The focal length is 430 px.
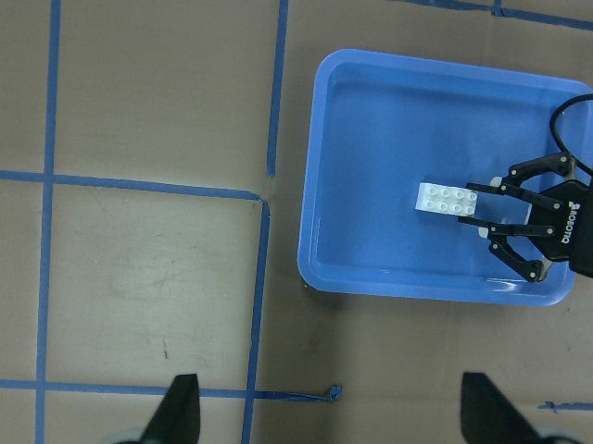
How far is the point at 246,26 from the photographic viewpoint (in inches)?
17.69

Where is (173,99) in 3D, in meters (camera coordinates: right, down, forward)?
(-0.137, -0.128, 0.455)

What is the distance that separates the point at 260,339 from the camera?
1.610 feet

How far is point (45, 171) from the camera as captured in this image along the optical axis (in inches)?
17.82

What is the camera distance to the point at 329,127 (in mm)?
473

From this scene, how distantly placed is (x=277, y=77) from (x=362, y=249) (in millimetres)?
210

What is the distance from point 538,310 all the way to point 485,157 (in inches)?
7.67

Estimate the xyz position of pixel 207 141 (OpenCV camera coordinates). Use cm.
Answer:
(-10.4, -8.6, 46.5)

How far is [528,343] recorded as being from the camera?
518mm

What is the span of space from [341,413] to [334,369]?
0.182ft

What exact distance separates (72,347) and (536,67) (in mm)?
601

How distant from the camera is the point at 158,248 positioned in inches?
18.52

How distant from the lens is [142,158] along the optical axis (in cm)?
46.1

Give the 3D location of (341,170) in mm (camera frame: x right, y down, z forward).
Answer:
(42, -56, 482)

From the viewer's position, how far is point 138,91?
0.450 metres

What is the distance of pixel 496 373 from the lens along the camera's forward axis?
1.700 feet

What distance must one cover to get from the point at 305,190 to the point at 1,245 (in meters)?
0.326

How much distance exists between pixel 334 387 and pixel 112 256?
0.945ft
